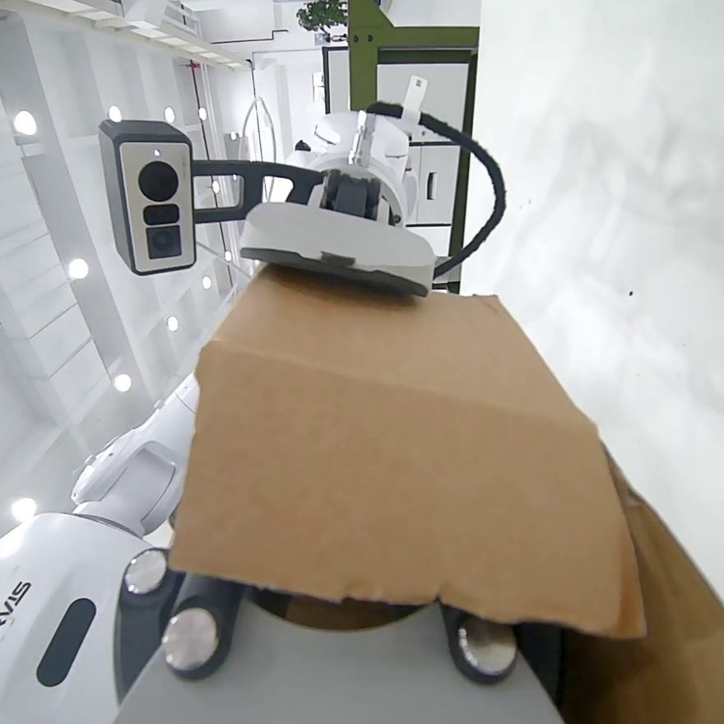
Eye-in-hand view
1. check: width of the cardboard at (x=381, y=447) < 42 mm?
no
